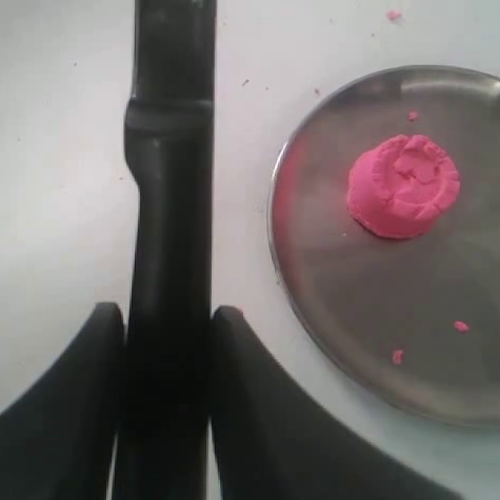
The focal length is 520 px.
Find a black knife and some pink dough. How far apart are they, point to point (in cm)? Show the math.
Black knife: at (171, 210), depth ≈ 11.1 cm
Pink dough: at (401, 186), depth ≈ 36.7 cm
Offset across the image ≈ 16.1 cm
Depth offset = 36.7 - 11.1 = 25.6 cm
Straight-line distance = √(offset across the image² + depth offset²) = √(16.1² + 25.6²) = 30.2 cm
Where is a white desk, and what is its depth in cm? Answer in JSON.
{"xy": [30, 157], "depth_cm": 43.0}
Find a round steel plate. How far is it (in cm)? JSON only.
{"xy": [346, 316], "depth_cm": 35.7}
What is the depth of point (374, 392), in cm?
33.2
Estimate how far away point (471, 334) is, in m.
0.35
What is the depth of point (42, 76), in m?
0.46
